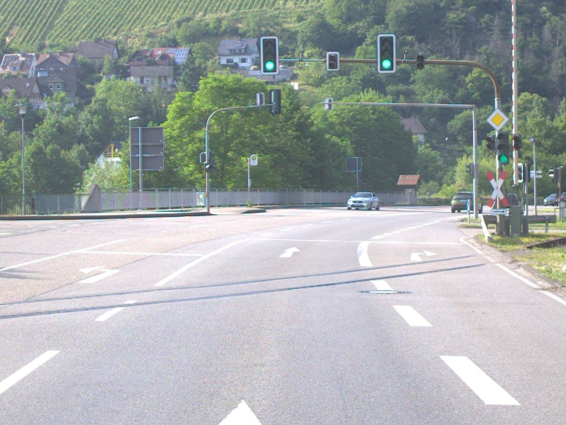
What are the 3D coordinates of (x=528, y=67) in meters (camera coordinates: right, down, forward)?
(8.74, -5.10, 50.60)

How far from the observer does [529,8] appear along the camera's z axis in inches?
1998

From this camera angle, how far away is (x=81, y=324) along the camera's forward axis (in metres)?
16.3

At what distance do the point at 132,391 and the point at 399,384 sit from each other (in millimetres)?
2219

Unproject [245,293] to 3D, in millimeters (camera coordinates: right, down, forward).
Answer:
(-577, 1249, 22063)

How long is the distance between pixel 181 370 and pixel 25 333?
339 centimetres

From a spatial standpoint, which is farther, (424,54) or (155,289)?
(424,54)

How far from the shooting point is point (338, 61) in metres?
49.7

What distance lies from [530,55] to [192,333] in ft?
122

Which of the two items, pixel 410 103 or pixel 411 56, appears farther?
pixel 410 103

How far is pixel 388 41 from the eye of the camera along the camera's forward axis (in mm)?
49122

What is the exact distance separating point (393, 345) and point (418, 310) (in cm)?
470

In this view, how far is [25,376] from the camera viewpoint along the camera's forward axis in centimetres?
1174

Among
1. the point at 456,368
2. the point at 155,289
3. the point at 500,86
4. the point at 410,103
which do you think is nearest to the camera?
the point at 456,368

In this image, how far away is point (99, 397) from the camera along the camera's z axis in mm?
10693

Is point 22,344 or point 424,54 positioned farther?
point 424,54

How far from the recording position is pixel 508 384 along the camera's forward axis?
11725 mm

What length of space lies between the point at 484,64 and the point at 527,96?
2.60 metres

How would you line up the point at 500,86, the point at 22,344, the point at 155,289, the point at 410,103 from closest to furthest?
the point at 22,344 < the point at 155,289 < the point at 500,86 < the point at 410,103

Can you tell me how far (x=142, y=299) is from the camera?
20368mm

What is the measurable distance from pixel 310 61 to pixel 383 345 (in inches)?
1422

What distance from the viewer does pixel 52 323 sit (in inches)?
638

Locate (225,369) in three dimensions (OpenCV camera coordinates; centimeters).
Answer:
(-50, 136, 1237)
